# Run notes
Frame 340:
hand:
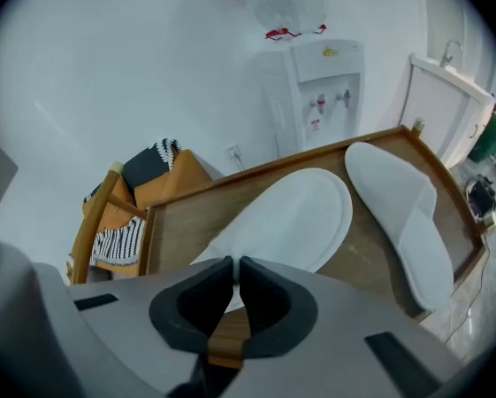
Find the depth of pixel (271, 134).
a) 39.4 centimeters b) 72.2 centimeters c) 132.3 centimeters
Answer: b) 72.2 centimeters
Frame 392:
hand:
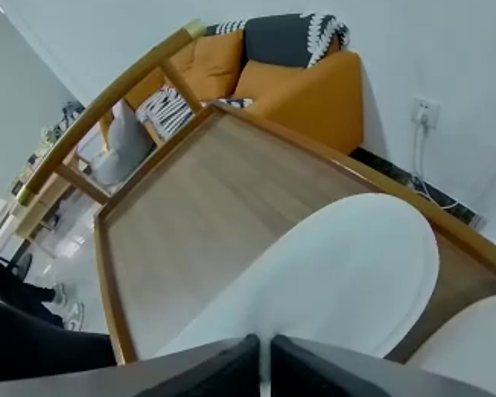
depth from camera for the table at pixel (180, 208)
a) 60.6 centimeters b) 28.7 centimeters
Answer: b) 28.7 centimeters
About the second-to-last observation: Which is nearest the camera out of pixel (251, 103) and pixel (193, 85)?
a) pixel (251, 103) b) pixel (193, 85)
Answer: b) pixel (193, 85)
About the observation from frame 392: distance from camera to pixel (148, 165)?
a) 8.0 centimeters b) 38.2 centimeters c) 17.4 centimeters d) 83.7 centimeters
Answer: b) 38.2 centimeters
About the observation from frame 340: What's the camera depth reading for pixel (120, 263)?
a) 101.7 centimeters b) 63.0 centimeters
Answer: b) 63.0 centimeters
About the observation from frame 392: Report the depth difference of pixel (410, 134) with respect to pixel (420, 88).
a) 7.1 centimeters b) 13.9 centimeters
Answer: b) 13.9 centimeters
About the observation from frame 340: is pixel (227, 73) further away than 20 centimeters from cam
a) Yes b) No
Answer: a) Yes
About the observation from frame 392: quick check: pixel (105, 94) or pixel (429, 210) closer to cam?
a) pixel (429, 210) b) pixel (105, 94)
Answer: a) pixel (429, 210)
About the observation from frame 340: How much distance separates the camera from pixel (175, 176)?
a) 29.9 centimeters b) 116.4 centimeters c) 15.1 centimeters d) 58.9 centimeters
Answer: d) 58.9 centimeters
